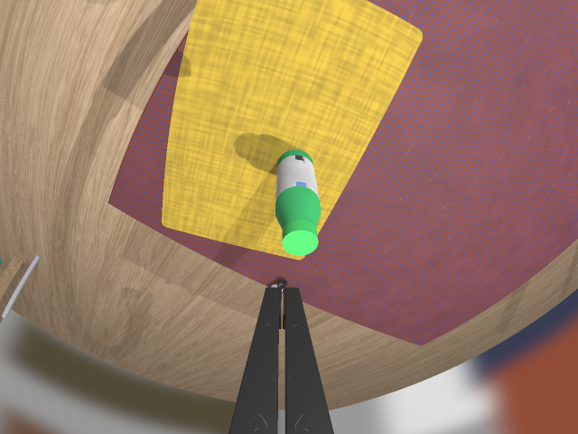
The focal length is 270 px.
Comparing the spot at pixel (256, 181) with the bottle @ (297, 202), the nearer to the camera is the bottle @ (297, 202).
Of the spot at pixel (176, 239) and the spot at pixel (337, 90), the shallower in depth is the spot at pixel (337, 90).
Relative to the camera, the spot at pixel (447, 3) sits at a depth of 0.192 metres.
The estimated depth of the spot at pixel (399, 260) from the camera is 0.447 metres.
The spot at pixel (430, 193) sits 0.355 metres from the camera.
The spot at pixel (157, 65) appears at a camera distance of 0.820 metres.
Going straight from the bottle @ (297, 202) to the spot at pixel (256, 181) covers 0.117 metres.
